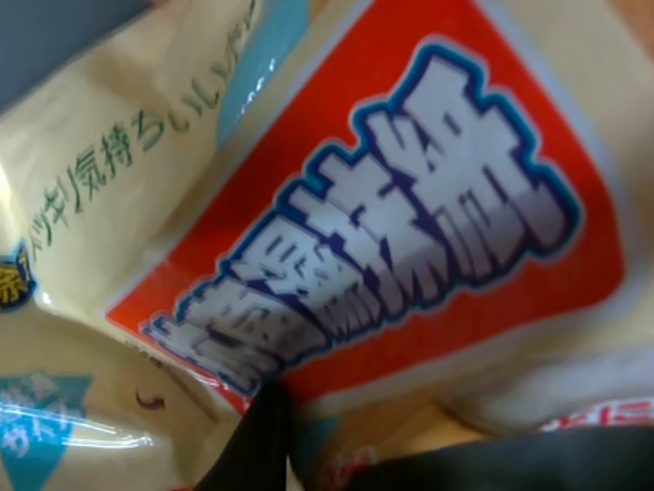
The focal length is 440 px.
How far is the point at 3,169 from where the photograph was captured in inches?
4.63

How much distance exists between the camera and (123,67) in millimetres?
112

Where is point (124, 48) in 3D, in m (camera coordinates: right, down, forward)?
(-0.053, -0.051, 0.112)

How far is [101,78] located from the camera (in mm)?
112

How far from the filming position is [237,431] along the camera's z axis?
0.232 feet

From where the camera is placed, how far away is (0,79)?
0.116 meters

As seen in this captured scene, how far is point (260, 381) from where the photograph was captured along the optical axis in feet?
0.324

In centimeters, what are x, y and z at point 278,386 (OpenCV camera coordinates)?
(-1.0, 2.8, 8.9)

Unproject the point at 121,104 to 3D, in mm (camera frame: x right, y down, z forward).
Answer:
(-52, -36, 109)

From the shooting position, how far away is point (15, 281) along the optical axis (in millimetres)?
120

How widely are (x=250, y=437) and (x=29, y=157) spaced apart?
98 mm

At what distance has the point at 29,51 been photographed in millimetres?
114

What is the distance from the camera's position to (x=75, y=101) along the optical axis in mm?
112
